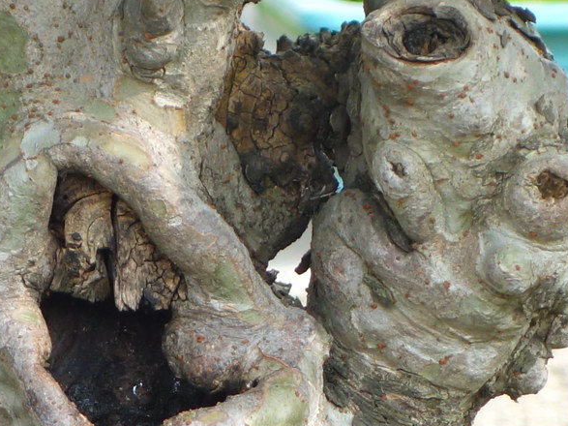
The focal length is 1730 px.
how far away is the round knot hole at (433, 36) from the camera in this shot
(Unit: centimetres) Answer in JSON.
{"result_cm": 33.5}
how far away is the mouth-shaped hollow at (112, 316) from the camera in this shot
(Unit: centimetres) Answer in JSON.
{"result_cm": 37.3}
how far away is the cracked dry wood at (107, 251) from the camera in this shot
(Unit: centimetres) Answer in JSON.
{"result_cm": 35.2}
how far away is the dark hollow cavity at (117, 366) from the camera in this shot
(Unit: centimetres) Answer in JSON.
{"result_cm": 36.7}
